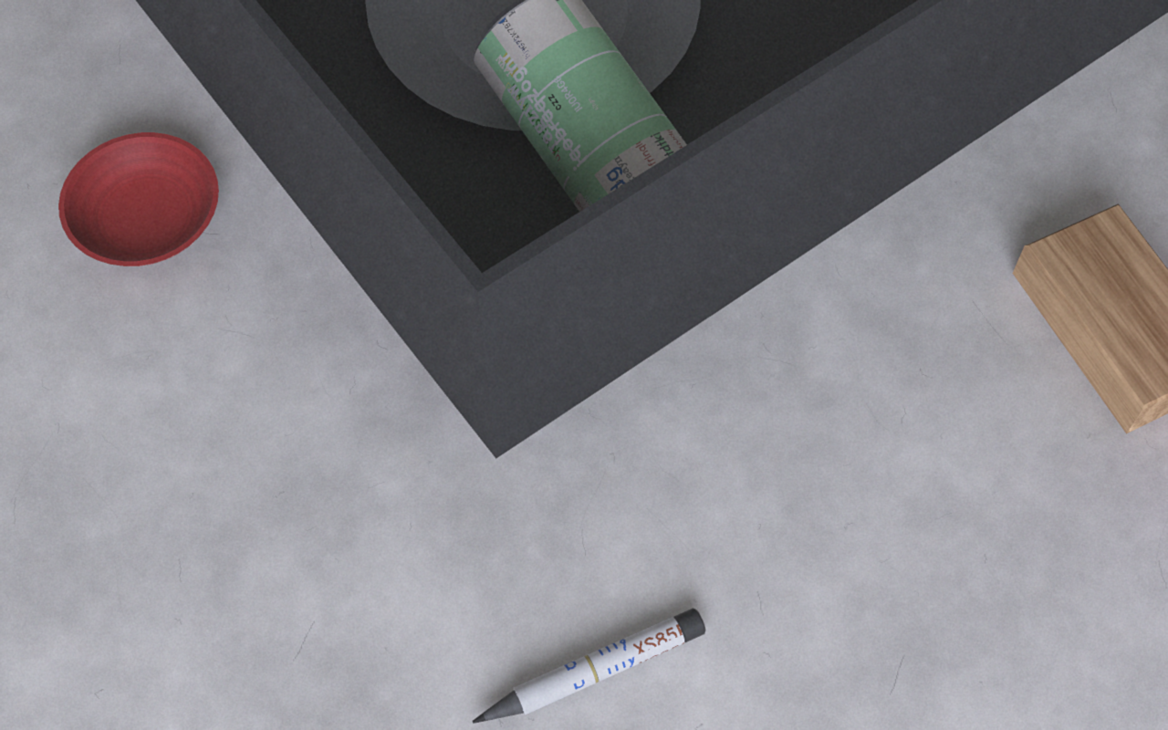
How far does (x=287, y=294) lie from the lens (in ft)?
2.993

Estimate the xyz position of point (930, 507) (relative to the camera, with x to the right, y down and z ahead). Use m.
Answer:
(0.174, 0.072, 0.856)

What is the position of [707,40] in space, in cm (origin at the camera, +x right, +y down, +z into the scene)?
(7.2, -18.8, 98.7)

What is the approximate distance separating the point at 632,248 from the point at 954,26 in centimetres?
19.5

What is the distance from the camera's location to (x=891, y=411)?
2.888ft

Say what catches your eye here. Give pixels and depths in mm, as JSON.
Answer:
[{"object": "bowl", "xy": [138, 199], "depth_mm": 935}, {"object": "can", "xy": [574, 97], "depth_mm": 871}]

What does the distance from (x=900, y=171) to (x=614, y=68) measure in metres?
0.167

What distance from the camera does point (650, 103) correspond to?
0.883 metres

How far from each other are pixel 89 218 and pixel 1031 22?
511 millimetres

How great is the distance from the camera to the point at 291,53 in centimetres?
77.5

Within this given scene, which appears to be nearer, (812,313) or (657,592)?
(657,592)

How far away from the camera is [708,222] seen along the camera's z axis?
2.665 feet

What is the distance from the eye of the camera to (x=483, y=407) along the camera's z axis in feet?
2.717

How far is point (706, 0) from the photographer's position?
3.284 feet

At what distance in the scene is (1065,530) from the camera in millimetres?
850

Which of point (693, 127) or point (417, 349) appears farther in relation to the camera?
point (693, 127)

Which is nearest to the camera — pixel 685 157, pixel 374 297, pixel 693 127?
pixel 685 157

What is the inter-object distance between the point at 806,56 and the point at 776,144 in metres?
0.206
